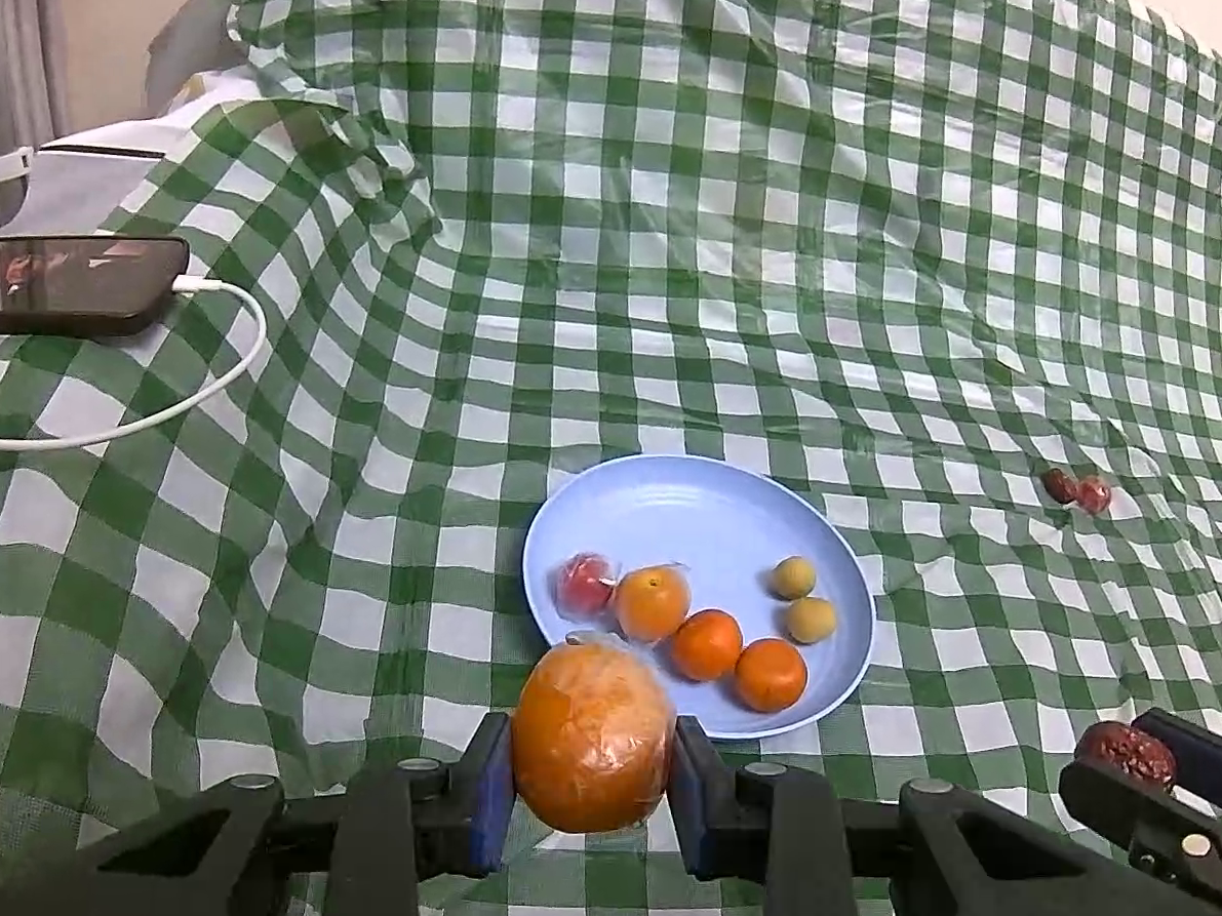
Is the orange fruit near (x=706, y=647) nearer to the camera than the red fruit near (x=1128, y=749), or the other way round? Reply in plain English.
For the red fruit near (x=1128, y=749) versus the orange fruit near (x=706, y=647), closer to the camera is the red fruit.
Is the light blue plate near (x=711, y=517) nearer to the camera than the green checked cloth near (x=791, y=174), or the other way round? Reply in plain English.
For the green checked cloth near (x=791, y=174) versus the light blue plate near (x=711, y=517), closer to the camera is the light blue plate.
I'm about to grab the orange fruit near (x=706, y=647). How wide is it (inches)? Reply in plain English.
The orange fruit near (x=706, y=647) is approximately 1.5 inches in width.
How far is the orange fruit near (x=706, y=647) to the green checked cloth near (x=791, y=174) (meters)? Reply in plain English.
The orange fruit near (x=706, y=647) and the green checked cloth near (x=791, y=174) are 0.480 meters apart.
